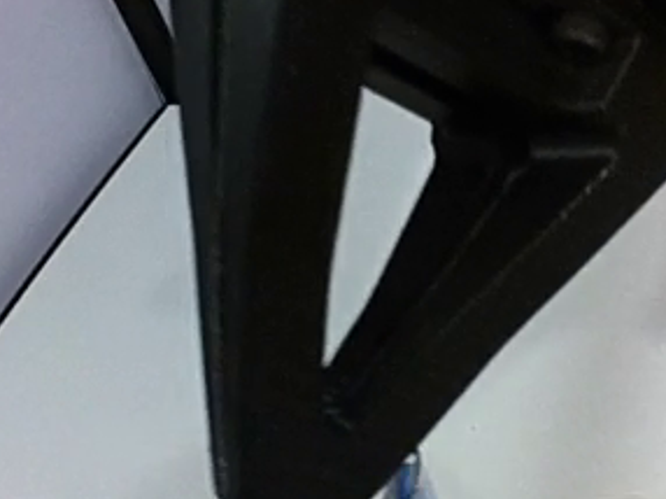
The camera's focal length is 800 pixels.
Q: Farther one, the point at (657,388) or the point at (401,334)? Format: JSON
A: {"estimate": "point at (657,388)"}
Q: Report the depth difference of the point at (101,264) with respect to the point at (487,66). Answer in inches. Format: JSON
A: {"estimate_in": 23.1}
Q: how far between the point at (487,66) and the point at (220,50)
Answer in inches. Format: JSON
A: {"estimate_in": 1.2}
Q: How much distance separates the camera from the point at (292,222), in inches? Format: JSON
A: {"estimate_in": 3.2}
Q: The point at (431,246) — depth, in inches? Format: JSON
A: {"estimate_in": 4.3}
